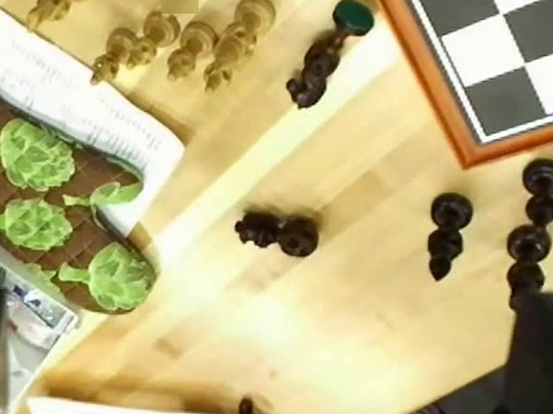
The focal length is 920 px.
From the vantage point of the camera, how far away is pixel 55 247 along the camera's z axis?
2.775ft

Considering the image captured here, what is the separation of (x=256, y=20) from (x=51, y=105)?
8.44 inches

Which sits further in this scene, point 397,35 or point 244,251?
point 244,251

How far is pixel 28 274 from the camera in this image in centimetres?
87.0

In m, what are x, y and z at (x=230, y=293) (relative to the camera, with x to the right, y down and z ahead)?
(-0.044, 0.081, 0.864)

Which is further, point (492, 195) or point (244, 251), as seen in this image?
point (244, 251)

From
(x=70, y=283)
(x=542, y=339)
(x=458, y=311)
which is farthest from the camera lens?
(x=70, y=283)

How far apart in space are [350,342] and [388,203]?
0.161 metres

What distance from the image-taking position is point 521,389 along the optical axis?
16.7 cm

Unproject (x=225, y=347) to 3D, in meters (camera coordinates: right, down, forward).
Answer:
(-0.051, 0.138, 0.904)

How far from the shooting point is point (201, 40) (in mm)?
703

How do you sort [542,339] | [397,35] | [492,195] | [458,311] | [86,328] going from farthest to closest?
[86,328]
[458,311]
[492,195]
[397,35]
[542,339]

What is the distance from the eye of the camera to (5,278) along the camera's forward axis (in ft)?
2.887

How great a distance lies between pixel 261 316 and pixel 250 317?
0.040ft

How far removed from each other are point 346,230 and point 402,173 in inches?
2.89

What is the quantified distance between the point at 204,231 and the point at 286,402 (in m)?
0.212

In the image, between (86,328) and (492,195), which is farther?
(86,328)

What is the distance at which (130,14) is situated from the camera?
0.718 metres

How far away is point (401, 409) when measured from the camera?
89.2cm

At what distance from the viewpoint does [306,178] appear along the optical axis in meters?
0.768

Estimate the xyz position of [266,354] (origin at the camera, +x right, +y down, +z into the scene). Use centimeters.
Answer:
(-1.1, 14.3, 89.7)

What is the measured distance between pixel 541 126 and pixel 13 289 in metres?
0.510

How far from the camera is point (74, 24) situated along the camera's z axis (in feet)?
2.408
